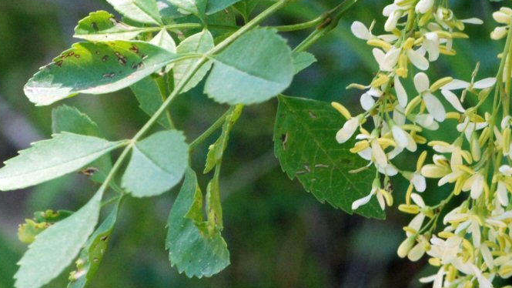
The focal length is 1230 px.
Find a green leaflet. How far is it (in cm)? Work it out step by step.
Position in the image: (95, 69)
Opposite edges: (25, 88), (172, 52)
Apparent size = sqrt((172 - 25)^2 + (88 - 52)^2) = 151 px
Actual size ≈ 3.1 cm
Depth = focal length * actual size / apparent size = 1230 * 3.1 / 151 = 25.3 cm
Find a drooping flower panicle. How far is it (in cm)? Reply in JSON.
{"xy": [482, 158], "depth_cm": 27.1}
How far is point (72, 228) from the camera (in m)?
0.235
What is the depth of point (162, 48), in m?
0.250
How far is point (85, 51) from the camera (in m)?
0.252
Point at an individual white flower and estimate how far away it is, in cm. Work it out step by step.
Position in the image: (429, 98)
Opposite edges: (416, 73), (443, 121)
Apparent size = sqrt((443 - 416)^2 + (121 - 73)^2) = 55 px
Actual size ≈ 1.2 cm
Depth = focal length * actual size / apparent size = 1230 * 1.2 / 55 = 26.8 cm
